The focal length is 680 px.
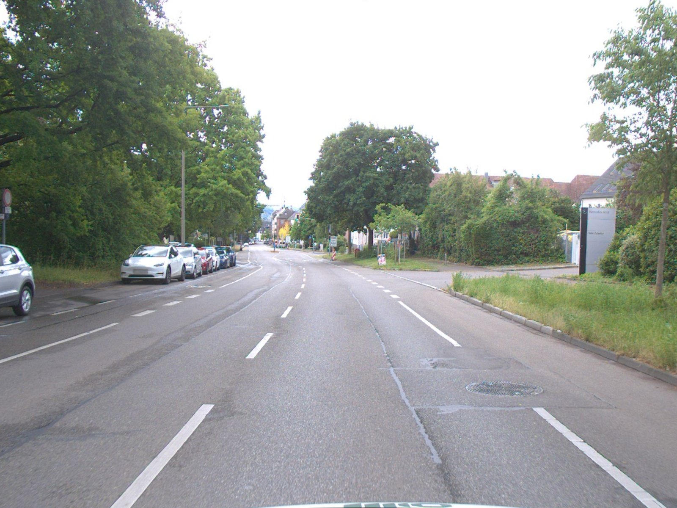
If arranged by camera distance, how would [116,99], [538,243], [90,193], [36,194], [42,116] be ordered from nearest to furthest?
[116,99] < [42,116] < [36,194] < [90,193] < [538,243]

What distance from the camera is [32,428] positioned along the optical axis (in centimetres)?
590

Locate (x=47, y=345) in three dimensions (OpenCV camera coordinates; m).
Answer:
(-4.59, 1.38, 10.95)

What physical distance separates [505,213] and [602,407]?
41.8m

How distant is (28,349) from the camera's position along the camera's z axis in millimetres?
10593

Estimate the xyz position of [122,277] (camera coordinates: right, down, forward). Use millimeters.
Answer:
(-9606, 1018, 30777)

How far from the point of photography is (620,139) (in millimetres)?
13387

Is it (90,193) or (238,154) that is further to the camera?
(238,154)

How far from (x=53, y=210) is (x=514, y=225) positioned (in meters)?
30.4

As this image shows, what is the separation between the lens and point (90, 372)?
8681mm

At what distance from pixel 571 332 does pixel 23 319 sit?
448 inches

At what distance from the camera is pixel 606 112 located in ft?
39.9

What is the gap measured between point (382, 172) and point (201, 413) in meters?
68.8

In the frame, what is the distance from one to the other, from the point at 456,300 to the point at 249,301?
6305mm

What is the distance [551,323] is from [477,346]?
3053mm

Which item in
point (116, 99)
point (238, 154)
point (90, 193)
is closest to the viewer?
point (116, 99)

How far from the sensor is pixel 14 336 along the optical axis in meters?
12.3

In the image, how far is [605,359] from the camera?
980cm

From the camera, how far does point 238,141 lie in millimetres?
58138

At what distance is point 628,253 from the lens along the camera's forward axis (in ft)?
90.8

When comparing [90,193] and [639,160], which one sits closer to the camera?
[639,160]

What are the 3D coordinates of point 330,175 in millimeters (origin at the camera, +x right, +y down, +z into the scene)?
(-860, -7691, 70421)

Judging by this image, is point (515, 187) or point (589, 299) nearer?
point (589, 299)
